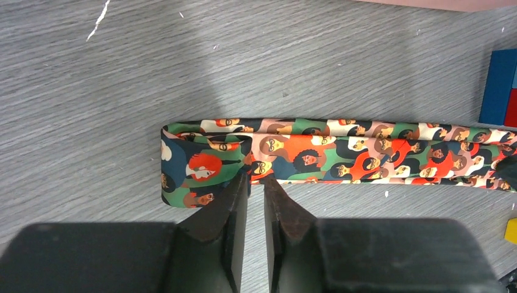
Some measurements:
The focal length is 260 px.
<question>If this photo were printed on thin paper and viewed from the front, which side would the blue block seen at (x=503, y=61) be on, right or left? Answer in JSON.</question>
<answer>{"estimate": "right"}</answer>
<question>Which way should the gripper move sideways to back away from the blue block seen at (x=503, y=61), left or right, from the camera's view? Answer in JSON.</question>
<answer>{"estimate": "left"}</answer>
